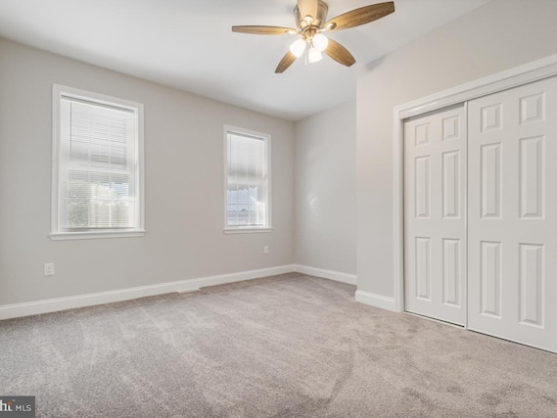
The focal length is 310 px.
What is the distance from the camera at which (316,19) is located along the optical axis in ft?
7.96

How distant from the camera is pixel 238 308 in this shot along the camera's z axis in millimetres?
3365

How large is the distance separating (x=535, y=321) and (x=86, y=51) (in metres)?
4.76

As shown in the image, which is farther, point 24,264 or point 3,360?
point 24,264

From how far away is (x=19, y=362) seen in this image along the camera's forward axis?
213cm

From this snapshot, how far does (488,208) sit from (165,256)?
144 inches

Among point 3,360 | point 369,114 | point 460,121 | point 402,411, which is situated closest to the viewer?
point 402,411

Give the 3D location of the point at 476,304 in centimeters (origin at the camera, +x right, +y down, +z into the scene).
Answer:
(170, 82, 262)

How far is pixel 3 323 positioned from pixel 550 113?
16.1 feet

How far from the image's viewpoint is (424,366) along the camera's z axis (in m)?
2.02

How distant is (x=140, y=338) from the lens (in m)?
2.56

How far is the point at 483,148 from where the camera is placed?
2588 mm

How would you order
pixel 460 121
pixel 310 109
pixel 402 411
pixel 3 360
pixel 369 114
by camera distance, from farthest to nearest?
1. pixel 310 109
2. pixel 369 114
3. pixel 460 121
4. pixel 3 360
5. pixel 402 411

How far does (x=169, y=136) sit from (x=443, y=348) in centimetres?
386

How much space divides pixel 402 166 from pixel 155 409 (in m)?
2.91

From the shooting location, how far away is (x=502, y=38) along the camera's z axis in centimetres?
243

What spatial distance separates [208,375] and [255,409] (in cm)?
48

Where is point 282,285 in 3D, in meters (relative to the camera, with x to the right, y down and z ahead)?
(0.06, 1.11, 4.48)

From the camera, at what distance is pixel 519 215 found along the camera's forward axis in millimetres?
2378

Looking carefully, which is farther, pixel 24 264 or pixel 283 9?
pixel 24 264

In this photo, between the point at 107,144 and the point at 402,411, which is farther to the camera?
the point at 107,144

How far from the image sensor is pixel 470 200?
2.67 meters

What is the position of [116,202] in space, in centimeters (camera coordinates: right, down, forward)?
(-197, -8, 375)
